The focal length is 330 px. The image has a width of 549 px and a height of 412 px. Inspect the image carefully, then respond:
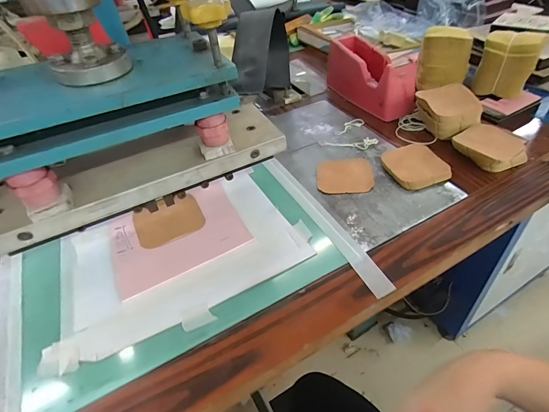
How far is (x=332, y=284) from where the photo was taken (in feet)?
1.146

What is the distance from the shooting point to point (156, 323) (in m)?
0.342

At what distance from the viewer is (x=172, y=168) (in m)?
0.362

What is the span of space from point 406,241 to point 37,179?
362 millimetres

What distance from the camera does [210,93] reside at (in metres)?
0.328

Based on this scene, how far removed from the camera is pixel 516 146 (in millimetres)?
444

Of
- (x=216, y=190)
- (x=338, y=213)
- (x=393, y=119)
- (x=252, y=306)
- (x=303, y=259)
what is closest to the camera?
(x=252, y=306)

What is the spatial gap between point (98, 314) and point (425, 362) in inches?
39.14

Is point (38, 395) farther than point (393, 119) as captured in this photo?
No

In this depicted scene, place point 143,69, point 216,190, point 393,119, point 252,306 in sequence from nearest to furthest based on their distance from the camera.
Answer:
point 143,69 → point 252,306 → point 216,190 → point 393,119

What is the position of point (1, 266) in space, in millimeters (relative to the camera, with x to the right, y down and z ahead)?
(-318, 71, 428)

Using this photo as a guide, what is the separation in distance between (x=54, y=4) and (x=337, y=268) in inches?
13.25

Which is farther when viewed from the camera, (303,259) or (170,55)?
(303,259)

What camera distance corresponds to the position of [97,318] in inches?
14.07

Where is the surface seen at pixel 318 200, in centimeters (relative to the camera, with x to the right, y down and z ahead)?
(6.1, -0.7, 44.5)

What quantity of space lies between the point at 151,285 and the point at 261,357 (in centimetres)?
14.7

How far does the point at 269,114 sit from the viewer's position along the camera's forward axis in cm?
64.3

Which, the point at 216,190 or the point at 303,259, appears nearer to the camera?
the point at 303,259

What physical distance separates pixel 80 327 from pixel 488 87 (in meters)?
0.670

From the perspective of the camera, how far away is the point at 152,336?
335 millimetres

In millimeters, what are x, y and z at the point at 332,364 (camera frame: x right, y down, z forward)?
(179, 484, 1009)

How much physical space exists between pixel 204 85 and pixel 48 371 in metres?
0.294

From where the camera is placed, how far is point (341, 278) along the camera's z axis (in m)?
0.355
